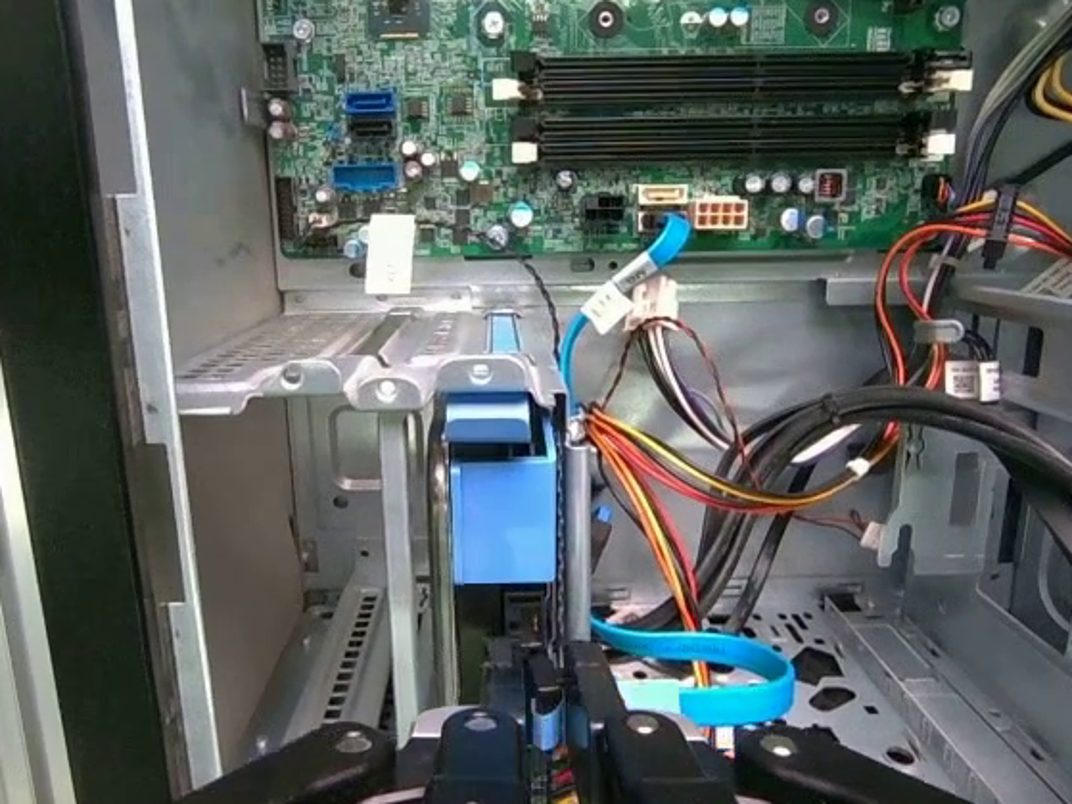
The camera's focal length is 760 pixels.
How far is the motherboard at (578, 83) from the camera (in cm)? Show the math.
Physical span ≈ 23.6 cm
Edges: (265, 83), (967, 83)
Span in pixels = 967 − 265 = 702 px
Distance from the camera = focal length × physical span / span in pixels = 760 × 23.6 / 702 = 25.5 cm
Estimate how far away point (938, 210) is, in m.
0.269
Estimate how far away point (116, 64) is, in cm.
12.4
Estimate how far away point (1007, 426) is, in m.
0.213
